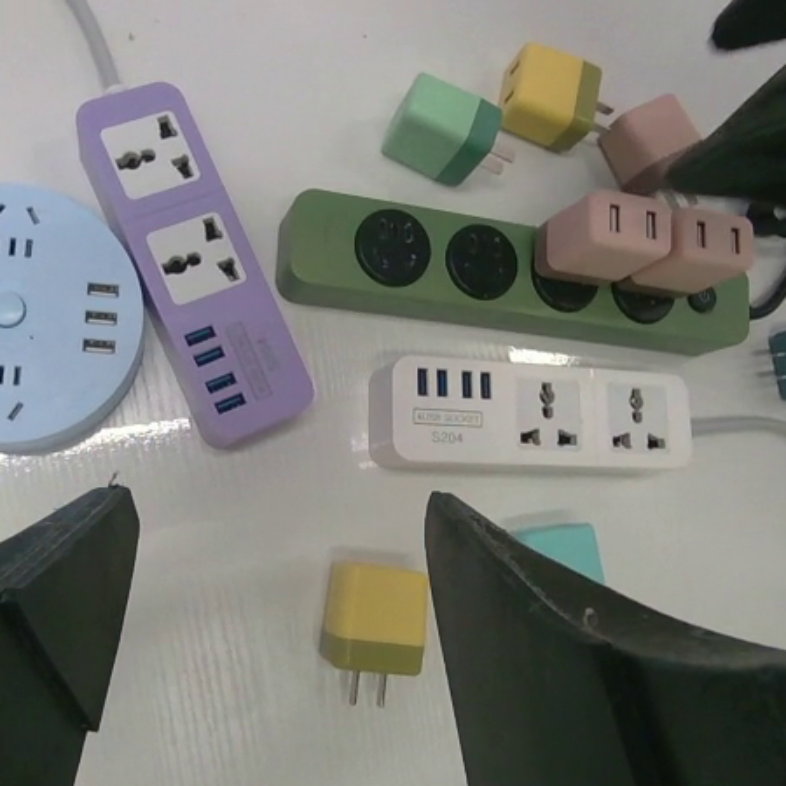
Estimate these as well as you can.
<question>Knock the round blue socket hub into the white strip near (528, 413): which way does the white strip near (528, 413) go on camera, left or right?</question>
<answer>right</answer>
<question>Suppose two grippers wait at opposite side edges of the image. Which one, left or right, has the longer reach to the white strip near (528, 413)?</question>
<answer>left</answer>
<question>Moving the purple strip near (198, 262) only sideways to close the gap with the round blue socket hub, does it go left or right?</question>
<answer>left</answer>
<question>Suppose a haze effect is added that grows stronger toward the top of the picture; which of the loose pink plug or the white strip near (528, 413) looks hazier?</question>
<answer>the loose pink plug</answer>
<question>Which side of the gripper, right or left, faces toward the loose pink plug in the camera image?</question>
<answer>right</answer>
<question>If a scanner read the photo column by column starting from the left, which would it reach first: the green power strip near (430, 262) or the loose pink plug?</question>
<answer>the green power strip</answer>
